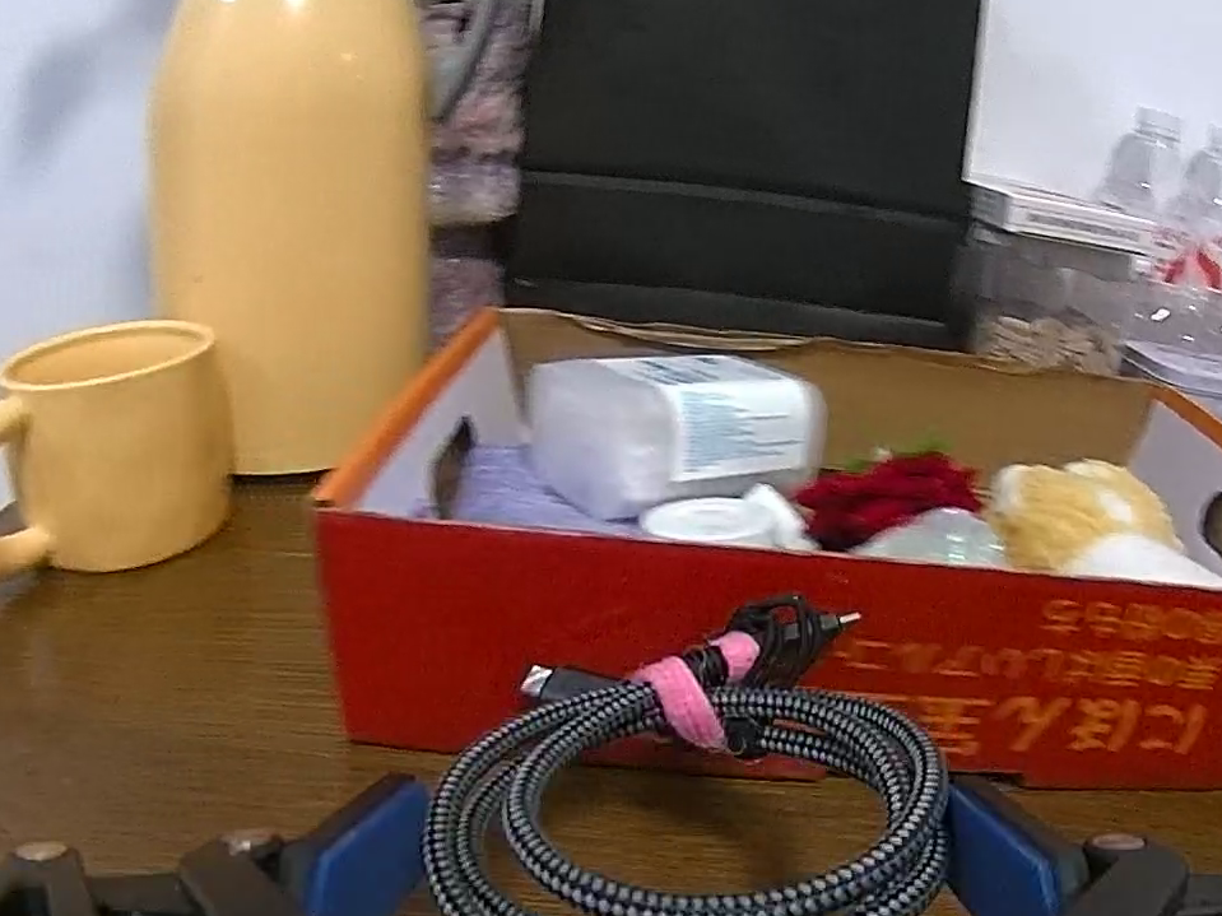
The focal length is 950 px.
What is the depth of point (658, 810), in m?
0.237
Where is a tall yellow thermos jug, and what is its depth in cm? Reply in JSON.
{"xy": [297, 98], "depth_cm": 33.7}
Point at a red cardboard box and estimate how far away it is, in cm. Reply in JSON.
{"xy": [1048, 679], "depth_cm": 23.2}
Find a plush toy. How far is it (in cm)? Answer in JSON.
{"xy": [1082, 517], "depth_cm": 29.8}
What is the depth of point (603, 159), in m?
0.506
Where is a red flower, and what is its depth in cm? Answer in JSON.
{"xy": [849, 506], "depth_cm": 28.3}
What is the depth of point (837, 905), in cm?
12.3
